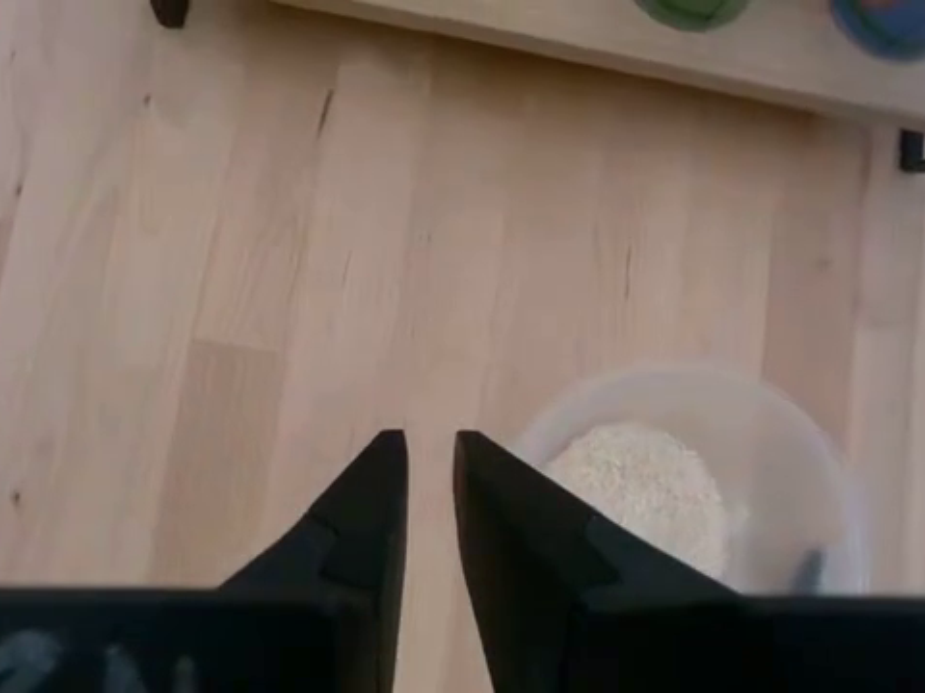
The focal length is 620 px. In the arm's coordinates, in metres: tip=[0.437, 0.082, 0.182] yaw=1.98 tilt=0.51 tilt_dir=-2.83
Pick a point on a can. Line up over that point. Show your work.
Can: pixel (900, 29)
Where the gripper would land: (374, 444)
Offset right in the picture ≈ 0.231 m
Offset up in the picture ≈ 0.182 m
Picture right, in the arm's axes = (cos(yaw), sin(yaw)) = (cos(1.98), sin(1.98)) = (-0.398, 0.917)
Picture up, in the arm's axes = (-sin(yaw), cos(yaw)) = (-0.917, -0.398)
Move = offset right · picture right + offset up · picture up = 0.231 · (-0.398, 0.917) + 0.182 · (-0.917, -0.398) = (-0.259, 0.139) m
Goal = tip + move = (0.437, 0.082) + (-0.259, 0.139) = (0.178, 0.221) m
Distance to move = √((-0.259)² + 0.139²) = 0.294 m
Lined up before moving (within 0.02 m)? 0.294 ≥ 0.02, so no
